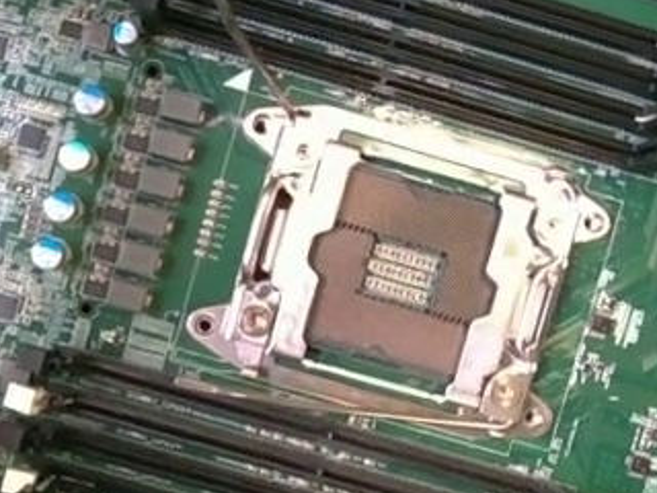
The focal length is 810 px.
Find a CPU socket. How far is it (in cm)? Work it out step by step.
Location: (407, 255)
Edge pixels: (251, 231), (549, 316)
Size in the image = √((549 - 251)² + (316 - 231)²) = 310 px
Actual size ≈ 8.4 cm
Depth = focal length × actual size / size in the image = 810 × 8.4 / 310 = 21.9 cm
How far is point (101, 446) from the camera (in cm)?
21.6
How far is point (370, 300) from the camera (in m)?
0.22
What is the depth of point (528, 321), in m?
0.22
